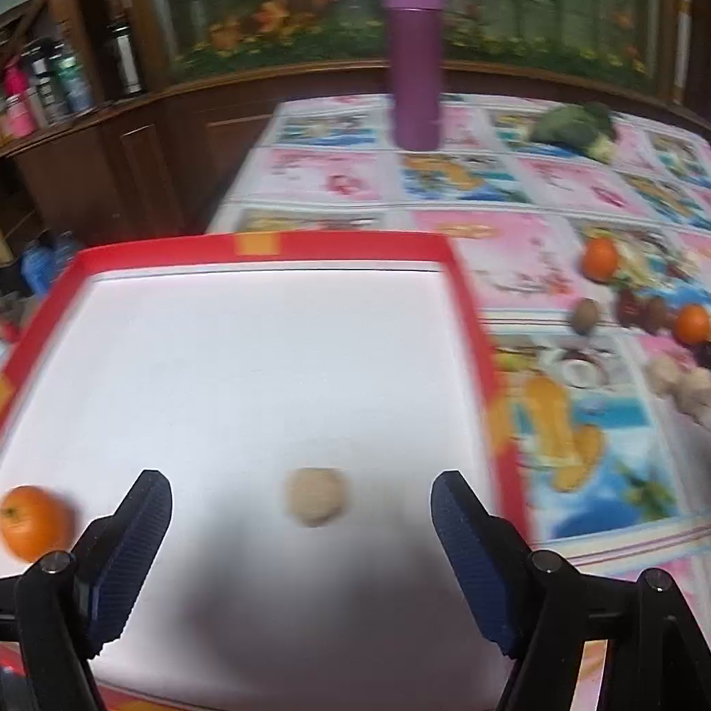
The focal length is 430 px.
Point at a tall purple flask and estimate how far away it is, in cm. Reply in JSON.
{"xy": [422, 38], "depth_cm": 33.9}
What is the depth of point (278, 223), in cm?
34.0
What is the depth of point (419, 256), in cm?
26.4
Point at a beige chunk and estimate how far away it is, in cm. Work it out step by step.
Position in the image: (315, 491)
Opposite edges: (287, 497), (346, 497)
Span in pixels = 346 − 287 = 59 px
Real span ≈ 2.3 cm
Depth = focal length × real span / span in pixels = 430 × 2.3 / 59 = 16.8 cm
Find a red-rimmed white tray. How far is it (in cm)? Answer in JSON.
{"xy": [227, 364], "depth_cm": 22.8}
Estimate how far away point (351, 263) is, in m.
0.27
